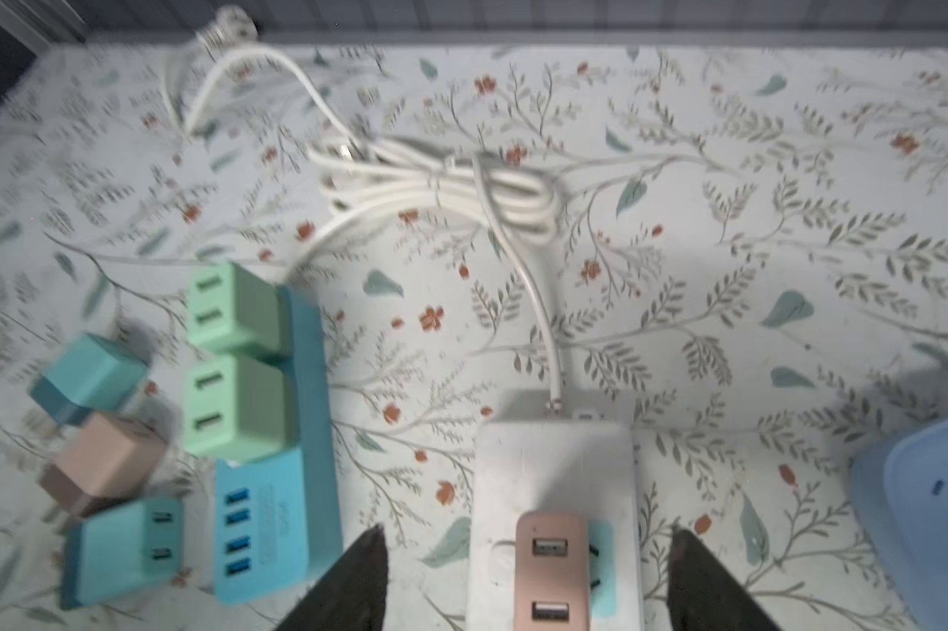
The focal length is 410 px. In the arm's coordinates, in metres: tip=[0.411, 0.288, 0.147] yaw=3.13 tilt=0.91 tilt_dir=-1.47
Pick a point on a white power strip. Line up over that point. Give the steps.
White power strip: pixel (547, 464)
Spot straight below the gripper: (545, 540)
Offset right in the picture ≈ -0.002 m
Offset up in the picture ≈ 0.029 m
Picture right, in the arm's axes = (cos(yaw), sin(yaw)) = (cos(3.13), sin(3.13)) = (-1.000, 0.012)
Picture up, in the arm's axes = (-sin(yaw), cos(yaw)) = (-0.012, -1.000)
Move = offset right × picture right + offset up × picture up = -0.002 × (-1.000, 0.012) + 0.029 × (-0.012, -1.000) = (0.002, -0.029) m
Target = tip + move = (0.411, 0.288) + (0.002, -0.029) = (0.413, 0.259) m
Distance to move = √(0.002² + (-0.029)²) = 0.029 m
Lined up before the move (within 0.02 m)? 0.029 ≥ 0.02, so no
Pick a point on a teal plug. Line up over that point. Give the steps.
Teal plug: pixel (90, 380)
Spot straight below the gripper: (545, 540)
Offset right in the picture ≈ -0.286 m
Offset up in the picture ≈ 0.081 m
Picture right, in the arm's axes = (cos(yaw), sin(yaw)) = (cos(3.13), sin(3.13)) = (-1.000, 0.012)
Picture up, in the arm's axes = (-sin(yaw), cos(yaw)) = (-0.012, -1.000)
Move = offset right × picture right + offset up × picture up = -0.286 × (-1.000, 0.012) + 0.081 × (-0.012, -1.000) = (0.285, -0.084) m
Target = tip + move = (0.411, 0.288) + (0.285, -0.084) = (0.696, 0.204) m
Distance to move = √(0.285² + (-0.084)²) = 0.297 m
Lined up before the move (within 0.02 m)? 0.297 ≥ 0.02, so no
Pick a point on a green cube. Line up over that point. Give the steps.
Green cube: pixel (237, 398)
Spot straight below the gripper: (545, 540)
Offset right in the picture ≈ -0.138 m
Offset up in the picture ≈ 0.053 m
Picture right, in the arm's axes = (cos(yaw), sin(yaw)) = (cos(3.13), sin(3.13)) = (-1.000, 0.012)
Picture up, in the arm's axes = (-sin(yaw), cos(yaw)) = (-0.012, -1.000)
Move = offset right × picture right + offset up × picture up = -0.138 × (-1.000, 0.012) + 0.053 × (-0.012, -1.000) = (0.137, -0.055) m
Target = tip + move = (0.411, 0.288) + (0.137, -0.055) = (0.548, 0.233) m
Distance to move = √(0.137² + (-0.055)²) = 0.148 m
Lined up before the move (within 0.02 m)? 0.148 ≥ 0.02, so no
